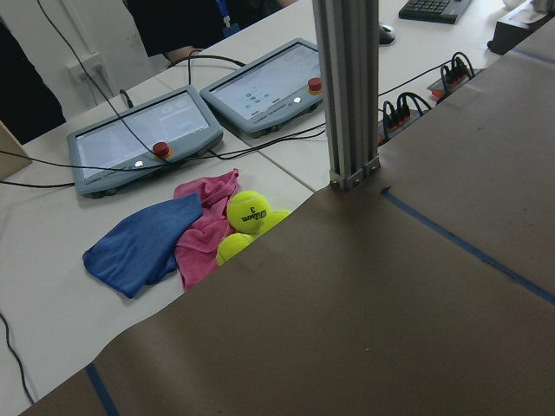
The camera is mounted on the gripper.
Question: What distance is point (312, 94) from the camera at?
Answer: 83.2 centimetres

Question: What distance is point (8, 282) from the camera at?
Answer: 66.7 centimetres

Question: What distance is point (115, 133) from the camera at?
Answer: 85.9 centimetres

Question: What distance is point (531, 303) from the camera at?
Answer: 39.9 centimetres

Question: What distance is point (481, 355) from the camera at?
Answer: 37.5 centimetres

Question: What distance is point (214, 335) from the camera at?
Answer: 43.2 centimetres

